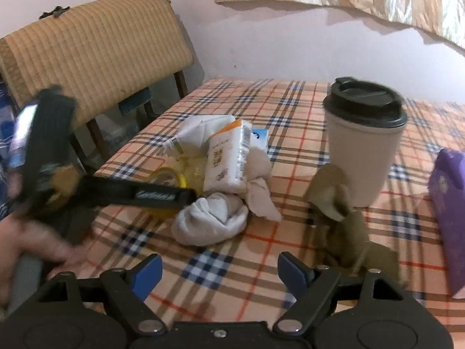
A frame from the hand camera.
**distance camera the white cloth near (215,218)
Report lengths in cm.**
I'd estimate 22.5 cm.

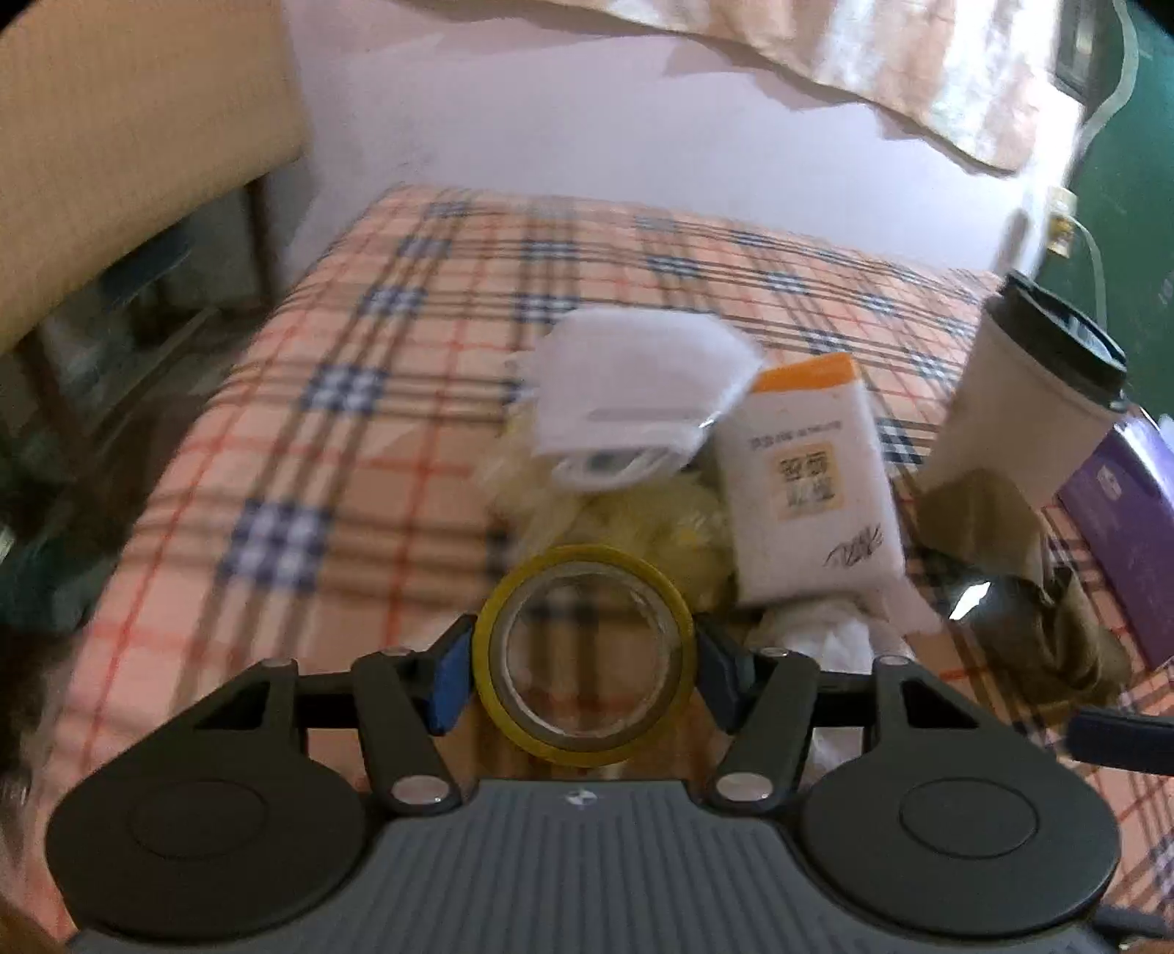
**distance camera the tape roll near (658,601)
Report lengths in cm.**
I'd estimate 13.7 cm.

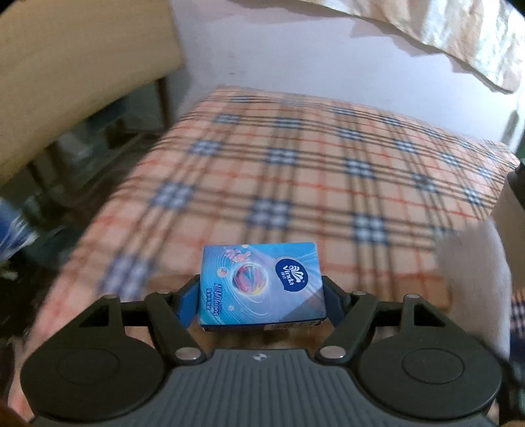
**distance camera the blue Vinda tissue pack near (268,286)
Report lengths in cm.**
I'd estimate 12.3 cm.

